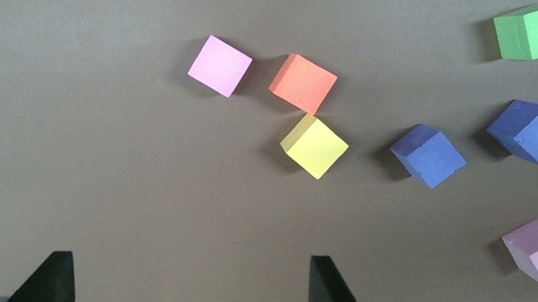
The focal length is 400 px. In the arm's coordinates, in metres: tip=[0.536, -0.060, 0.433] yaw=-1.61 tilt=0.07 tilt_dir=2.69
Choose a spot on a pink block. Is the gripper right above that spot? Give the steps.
Pink block: at (219, 67)
Going straight down, the gripper lands at: (219, 121)
Offset right in the image ≈ 0.003 m
Offset up in the image ≈ 0.079 m
Image right, in the arm's axes = (cos(yaw), sin(yaw)) = (cos(-1.61), sin(-1.61)) = (-0.039, -0.999)
Image up, in the arm's axes = (-sin(yaw), cos(yaw)) = (0.999, -0.039)
Move = offset right · image right + offset up · image up = 0.003 · (-0.039, -0.999) + 0.079 · (0.999, -0.039) = (0.079, -0.006) m
Goal = tip + move = (0.536, -0.060) + (0.079, -0.006) = (0.615, -0.066) m
Length of the move = √(0.079² + (-0.006)²) = 0.079 m
Lined up (within 0.02 m)? 0.079 ≥ 0.02, so no
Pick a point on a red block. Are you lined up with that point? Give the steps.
Red block: at (302, 83)
Going straight down, the gripper lands at: (219, 121)
Offset right in the image ≈ 0.112 m
Offset up in the image ≈ 0.057 m
Image right, in the arm's axes = (cos(yaw), sin(yaw)) = (cos(-1.61), sin(-1.61)) = (-0.039, -0.999)
Image up, in the arm's axes = (-sin(yaw), cos(yaw)) = (0.999, -0.039)
Move = offset right · image right + offset up · image up = 0.112 · (-0.039, -0.999) + 0.057 · (0.999, -0.039) = (0.053, -0.114) m
Goal = tip + move = (0.536, -0.060) + (0.053, -0.114) = (0.589, -0.174) m
Length of the move = √(0.053² + (-0.114)²) = 0.126 m
Lined up (within 0.02 m)? 0.126 ≥ 0.02, so no
